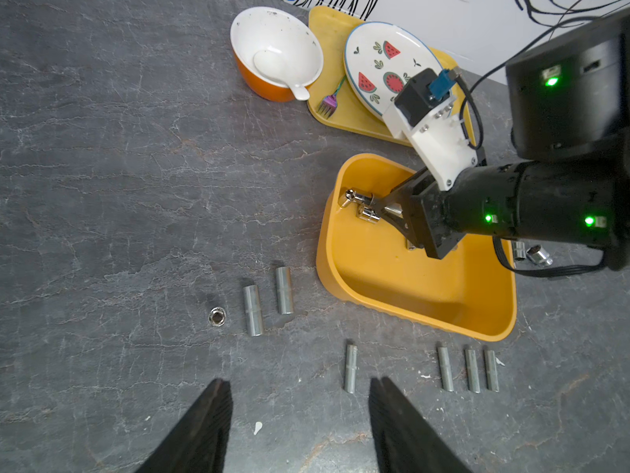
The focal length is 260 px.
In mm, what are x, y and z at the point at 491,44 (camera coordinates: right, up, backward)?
(347, 353, -547)

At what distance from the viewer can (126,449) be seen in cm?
21.0

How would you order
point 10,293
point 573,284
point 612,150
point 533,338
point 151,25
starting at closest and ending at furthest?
point 612,150 → point 10,293 → point 151,25 → point 533,338 → point 573,284

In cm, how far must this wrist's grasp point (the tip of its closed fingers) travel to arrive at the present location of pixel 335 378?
21.8

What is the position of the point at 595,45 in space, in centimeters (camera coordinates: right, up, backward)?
(14.1, 9.0, -14.3)

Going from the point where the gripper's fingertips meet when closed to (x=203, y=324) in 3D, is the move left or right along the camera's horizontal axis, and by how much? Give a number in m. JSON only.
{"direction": "left", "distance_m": 0.106}

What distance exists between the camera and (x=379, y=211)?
33.5 cm

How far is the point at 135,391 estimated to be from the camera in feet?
0.731

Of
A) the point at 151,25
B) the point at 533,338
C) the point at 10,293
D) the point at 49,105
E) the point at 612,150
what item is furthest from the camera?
the point at 533,338

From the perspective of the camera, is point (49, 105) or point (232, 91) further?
point (232, 91)

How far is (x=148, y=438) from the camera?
0.217 meters

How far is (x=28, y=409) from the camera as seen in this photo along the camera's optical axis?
19.5cm

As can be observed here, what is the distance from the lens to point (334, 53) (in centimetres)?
43.3

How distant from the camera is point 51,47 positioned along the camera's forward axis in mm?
284

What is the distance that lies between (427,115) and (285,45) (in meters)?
0.245

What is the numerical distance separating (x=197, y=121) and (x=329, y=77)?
0.707ft

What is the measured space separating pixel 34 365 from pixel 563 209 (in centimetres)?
41.2

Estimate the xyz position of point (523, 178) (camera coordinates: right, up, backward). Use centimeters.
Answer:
(15.1, 3.9, -20.3)

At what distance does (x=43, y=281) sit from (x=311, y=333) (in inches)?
10.15

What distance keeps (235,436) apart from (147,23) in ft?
1.539

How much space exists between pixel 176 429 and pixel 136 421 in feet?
0.717

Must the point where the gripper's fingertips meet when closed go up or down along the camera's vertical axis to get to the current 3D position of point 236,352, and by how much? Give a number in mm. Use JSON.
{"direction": "down", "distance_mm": 58}

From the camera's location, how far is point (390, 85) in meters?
0.450

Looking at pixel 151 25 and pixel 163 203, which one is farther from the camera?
pixel 151 25

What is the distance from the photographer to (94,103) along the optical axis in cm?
28.3

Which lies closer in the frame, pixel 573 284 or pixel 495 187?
pixel 495 187

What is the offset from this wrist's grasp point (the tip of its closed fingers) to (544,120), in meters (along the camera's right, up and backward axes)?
(0.141, 0.116, -0.072)
